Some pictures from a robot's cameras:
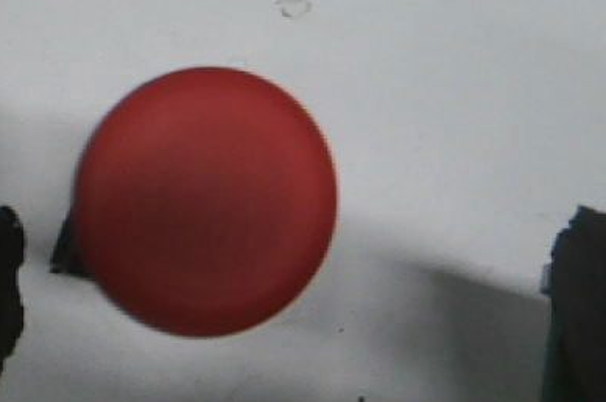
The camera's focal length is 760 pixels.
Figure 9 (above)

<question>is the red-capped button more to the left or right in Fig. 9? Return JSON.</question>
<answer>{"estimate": "left"}</answer>
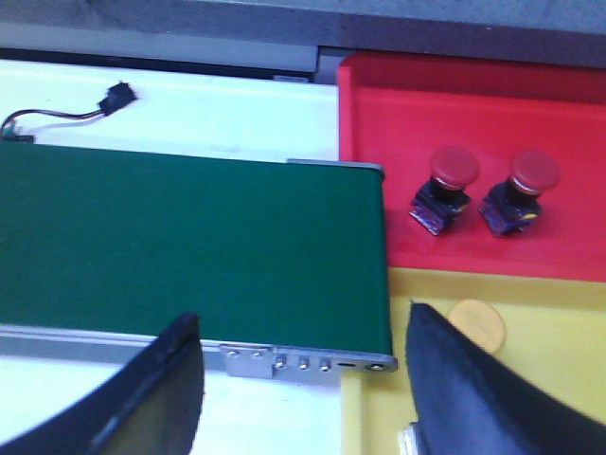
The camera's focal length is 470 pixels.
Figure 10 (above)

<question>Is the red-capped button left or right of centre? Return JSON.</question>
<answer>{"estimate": "right"}</answer>
